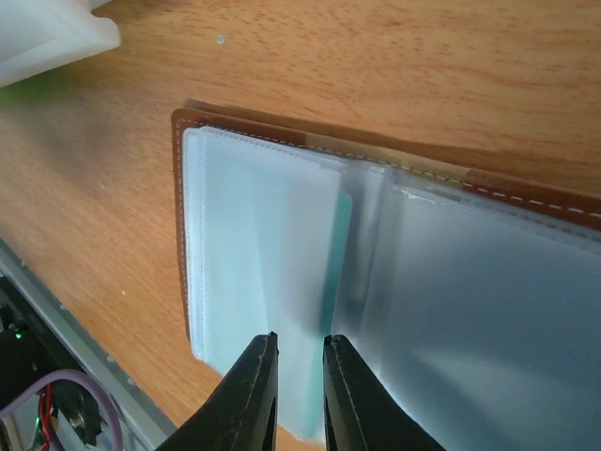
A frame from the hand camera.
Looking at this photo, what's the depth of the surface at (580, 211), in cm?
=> 6.7 cm.
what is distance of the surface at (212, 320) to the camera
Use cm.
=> Close to 14.0 cm.
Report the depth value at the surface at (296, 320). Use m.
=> Roughly 0.110 m.
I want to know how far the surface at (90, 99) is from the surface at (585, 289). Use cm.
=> Straight line: 19.9 cm.
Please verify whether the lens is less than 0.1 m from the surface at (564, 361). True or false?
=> true
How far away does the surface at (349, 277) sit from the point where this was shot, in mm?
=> 95 mm or so.
